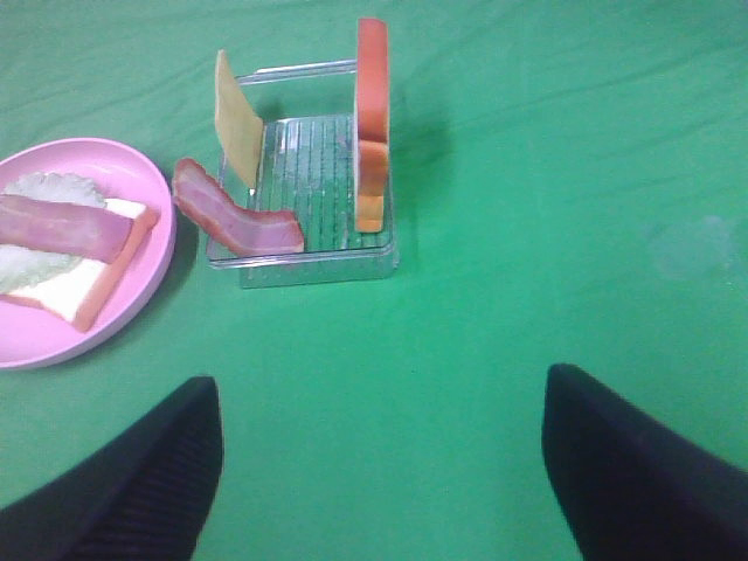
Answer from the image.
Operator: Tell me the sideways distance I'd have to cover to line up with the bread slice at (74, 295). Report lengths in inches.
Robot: left 8.3 in
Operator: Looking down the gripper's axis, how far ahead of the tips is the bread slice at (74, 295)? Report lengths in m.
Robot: 0.294 m
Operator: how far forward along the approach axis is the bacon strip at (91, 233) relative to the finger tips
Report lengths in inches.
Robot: 12.7 in
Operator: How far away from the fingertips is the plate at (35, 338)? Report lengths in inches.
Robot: 15.7 in
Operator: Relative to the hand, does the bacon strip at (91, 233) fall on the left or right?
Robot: left
